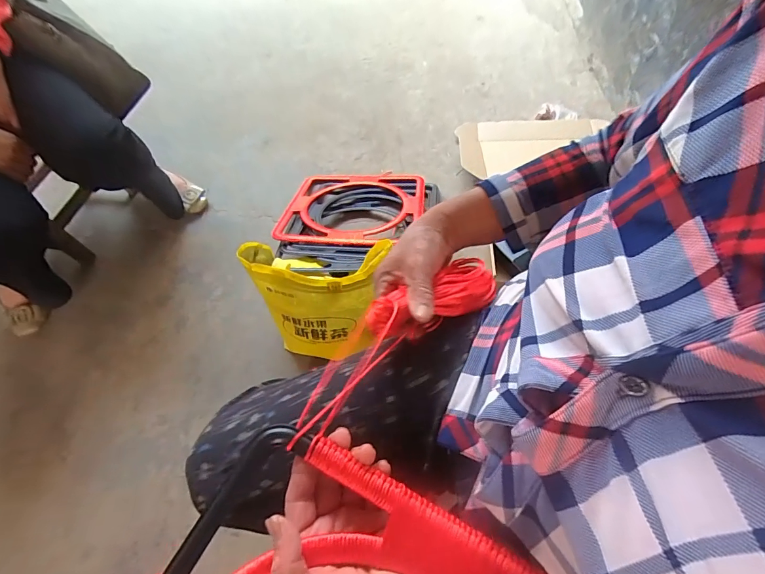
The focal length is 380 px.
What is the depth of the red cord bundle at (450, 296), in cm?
38.9
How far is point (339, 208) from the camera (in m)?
0.937
